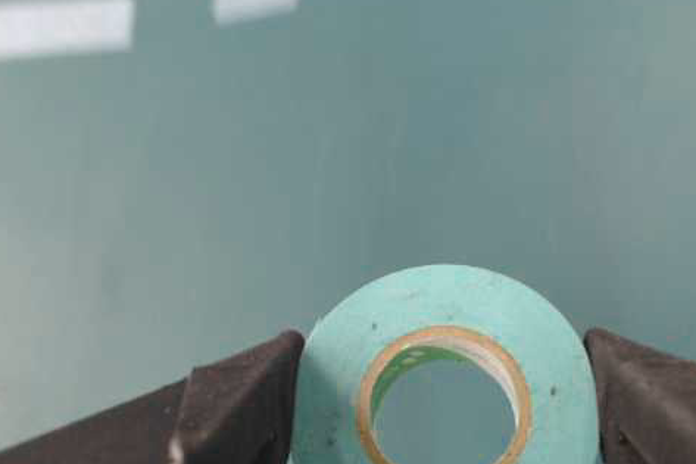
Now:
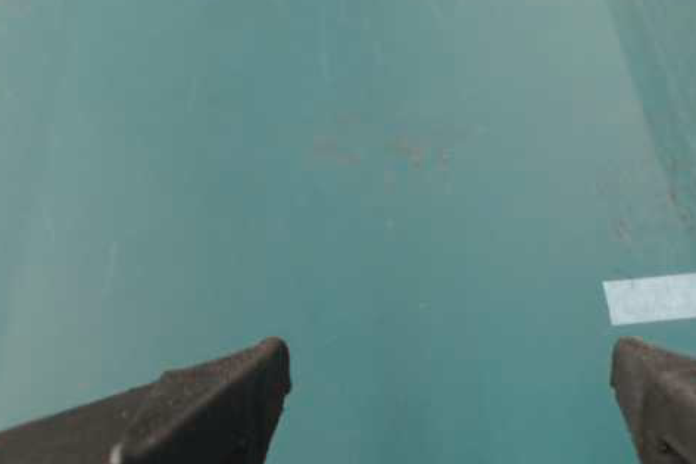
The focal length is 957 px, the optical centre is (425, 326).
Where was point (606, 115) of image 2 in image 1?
out of view
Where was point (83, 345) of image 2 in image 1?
out of view
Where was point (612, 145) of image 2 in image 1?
out of view
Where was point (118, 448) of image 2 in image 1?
on the gripper
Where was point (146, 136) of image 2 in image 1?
out of view
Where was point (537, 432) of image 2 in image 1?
out of view
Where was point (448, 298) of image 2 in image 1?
out of view
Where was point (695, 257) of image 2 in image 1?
out of view
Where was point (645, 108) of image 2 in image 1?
out of view
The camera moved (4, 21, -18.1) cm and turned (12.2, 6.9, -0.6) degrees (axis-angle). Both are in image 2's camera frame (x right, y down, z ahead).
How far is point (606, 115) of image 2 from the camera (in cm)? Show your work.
Same point in image 1: out of view, so can't triangulate
Depth by eye ≈ 37.3 cm
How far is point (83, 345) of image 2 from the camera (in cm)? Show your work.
Same point in image 1: out of view, so can't triangulate
Depth by eye ≈ 30.7 cm
